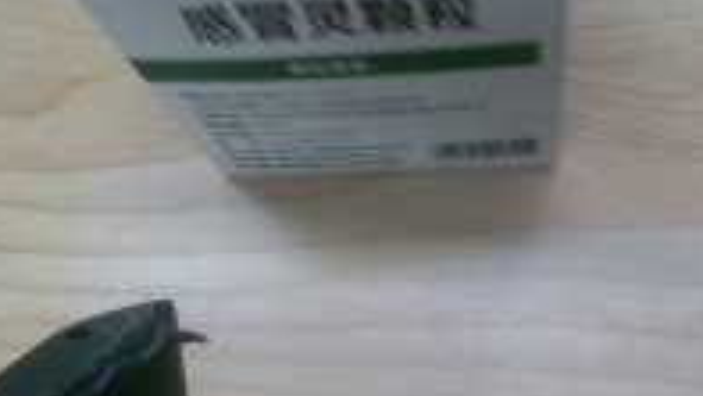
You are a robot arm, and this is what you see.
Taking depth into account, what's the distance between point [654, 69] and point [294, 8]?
The estimated distance from point [294, 8] to point [654, 69] is 9.1 centimeters.

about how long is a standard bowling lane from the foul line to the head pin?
it's about 18.3 metres, or 60 feet.

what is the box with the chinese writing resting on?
a light wooden surface

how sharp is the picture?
it's pretty blurry, so the small print can't be read.

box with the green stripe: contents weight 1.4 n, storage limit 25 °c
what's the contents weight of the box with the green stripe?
the contents weight is 1.4 n.

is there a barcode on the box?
yes, there's a barcode near its bottom right corner.

